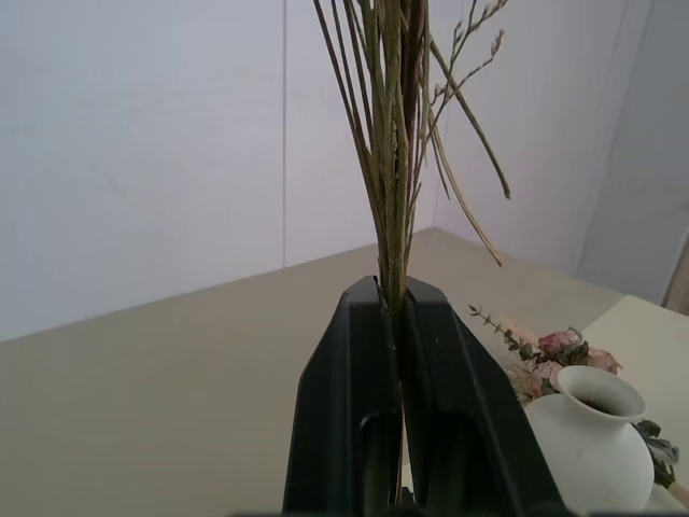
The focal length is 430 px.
the stems at 392,217 ↔ the spot at pixel 250,141 distance: 59 centimeters
depth of the stems at 392,217: 8 centimeters
the spot at pixel 284,183 observed depth: 69 centimeters
closer one (the spot at pixel 250,141, the spot at pixel 66,57): the spot at pixel 66,57
the spot at pixel 191,274 distance to camera: 63 centimeters
estimated depth of the spot at pixel 419,329: 7 centimeters
